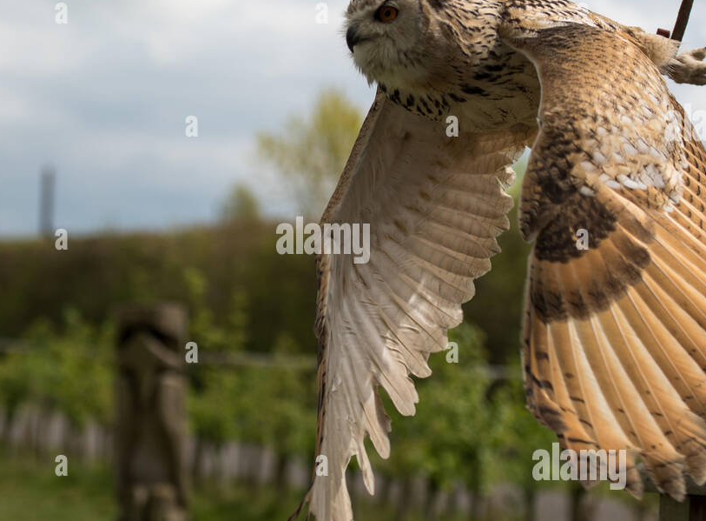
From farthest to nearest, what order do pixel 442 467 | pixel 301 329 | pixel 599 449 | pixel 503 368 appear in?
pixel 301 329 > pixel 503 368 > pixel 442 467 > pixel 599 449

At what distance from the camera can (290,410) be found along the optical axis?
1015 cm

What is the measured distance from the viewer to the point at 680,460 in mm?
2060

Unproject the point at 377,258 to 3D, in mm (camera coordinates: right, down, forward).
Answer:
(80, -6, 3619)

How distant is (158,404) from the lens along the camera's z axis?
32.1 feet

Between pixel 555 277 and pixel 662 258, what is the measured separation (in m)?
0.25

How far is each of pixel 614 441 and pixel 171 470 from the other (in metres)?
8.25

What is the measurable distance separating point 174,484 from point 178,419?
60 cm

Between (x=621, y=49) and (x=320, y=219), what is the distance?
47.9 inches

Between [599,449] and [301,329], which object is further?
[301,329]

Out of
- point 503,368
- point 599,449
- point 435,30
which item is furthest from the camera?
point 503,368

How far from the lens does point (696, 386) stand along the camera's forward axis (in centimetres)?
216

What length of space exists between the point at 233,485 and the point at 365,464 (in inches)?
321

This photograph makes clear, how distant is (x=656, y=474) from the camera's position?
6.66 feet

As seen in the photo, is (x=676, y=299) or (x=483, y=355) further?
(x=483, y=355)

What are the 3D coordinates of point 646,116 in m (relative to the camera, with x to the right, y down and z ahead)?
(0.71, -0.35, 2.67)

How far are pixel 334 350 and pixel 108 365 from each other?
10.2m

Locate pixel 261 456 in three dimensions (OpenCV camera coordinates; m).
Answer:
(-0.90, 1.93, 10.80)

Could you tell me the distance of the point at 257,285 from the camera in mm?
14763

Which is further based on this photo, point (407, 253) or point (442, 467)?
point (442, 467)

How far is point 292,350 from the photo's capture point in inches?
518

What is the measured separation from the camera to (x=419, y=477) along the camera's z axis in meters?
9.35

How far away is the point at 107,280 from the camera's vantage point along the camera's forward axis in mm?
18375
